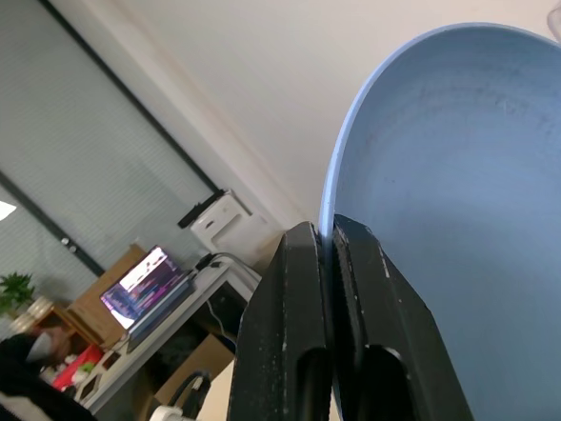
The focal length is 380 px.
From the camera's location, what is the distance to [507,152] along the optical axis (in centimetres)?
15.7

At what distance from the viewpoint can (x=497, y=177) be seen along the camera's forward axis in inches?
6.02

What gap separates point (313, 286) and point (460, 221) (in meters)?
0.094

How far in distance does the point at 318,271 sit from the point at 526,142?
139mm

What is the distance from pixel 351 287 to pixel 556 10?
582 mm

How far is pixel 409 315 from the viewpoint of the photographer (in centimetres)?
6.5

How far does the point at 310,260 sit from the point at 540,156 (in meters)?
0.143

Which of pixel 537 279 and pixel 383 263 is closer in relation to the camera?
pixel 383 263

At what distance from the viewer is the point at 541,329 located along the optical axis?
13.0cm

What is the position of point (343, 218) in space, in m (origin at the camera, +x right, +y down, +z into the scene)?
(0.015, 0.002, 0.088)

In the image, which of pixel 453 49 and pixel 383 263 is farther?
pixel 453 49

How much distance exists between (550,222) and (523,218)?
1.4cm

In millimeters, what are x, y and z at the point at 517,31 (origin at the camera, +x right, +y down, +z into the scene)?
(91, -68, 140)

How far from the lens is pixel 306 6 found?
0.858m

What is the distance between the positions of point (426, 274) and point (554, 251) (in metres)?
0.067

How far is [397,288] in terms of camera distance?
69 millimetres

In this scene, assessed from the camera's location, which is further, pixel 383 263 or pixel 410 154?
pixel 410 154

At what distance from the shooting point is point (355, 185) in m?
0.117

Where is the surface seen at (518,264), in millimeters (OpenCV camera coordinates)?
(91, 20, 141)

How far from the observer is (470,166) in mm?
149

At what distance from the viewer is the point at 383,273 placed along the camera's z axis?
0.071 m
